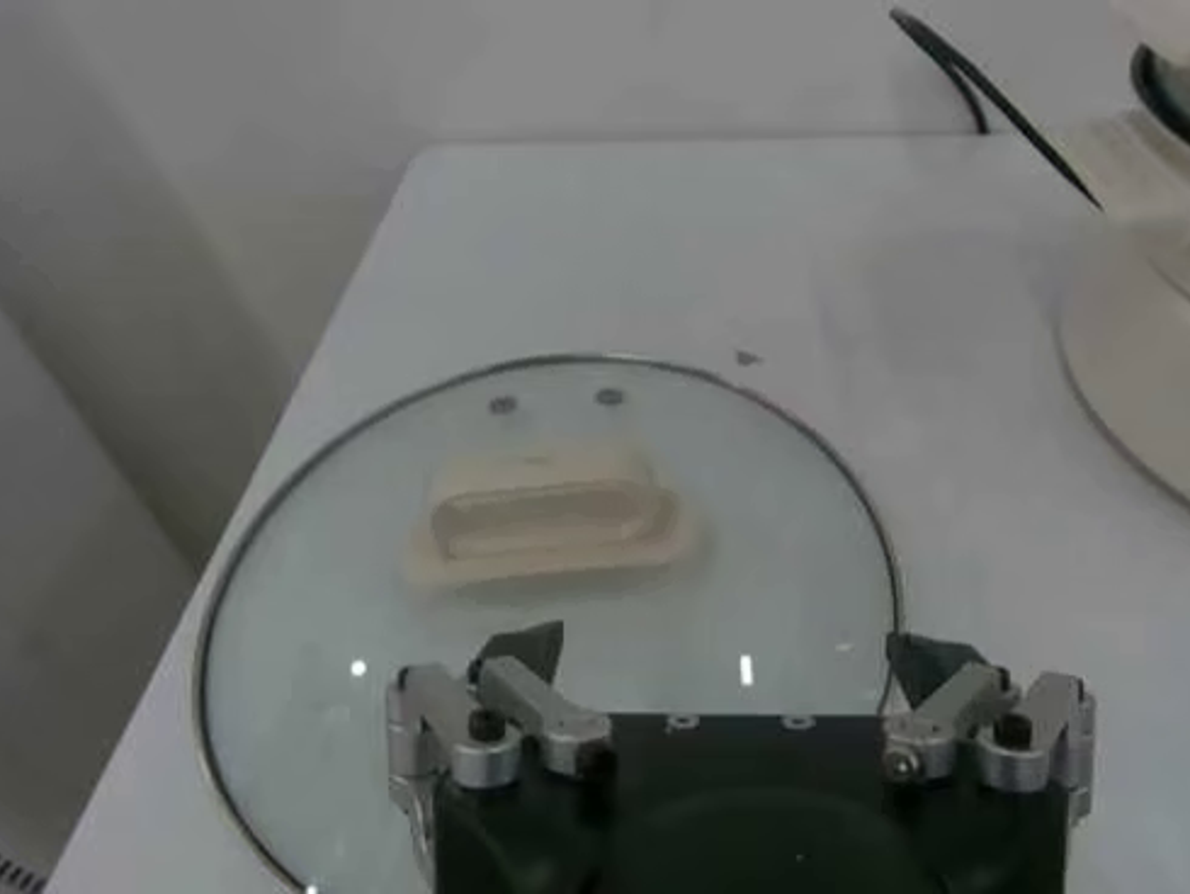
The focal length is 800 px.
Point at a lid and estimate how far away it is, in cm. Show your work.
Position in the image: (720, 584)
Opposite edges: (201, 725), (848, 473)
Span in pixels = sqrt((848 - 201)^2 + (725 - 473)^2) = 694 px
True span: about 28.4 cm
Depth = focal length * true span / span in pixels = 800 * 28.4 / 694 = 32.7 cm
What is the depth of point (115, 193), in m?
0.64
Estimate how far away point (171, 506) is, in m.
0.89
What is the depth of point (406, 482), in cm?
37.4
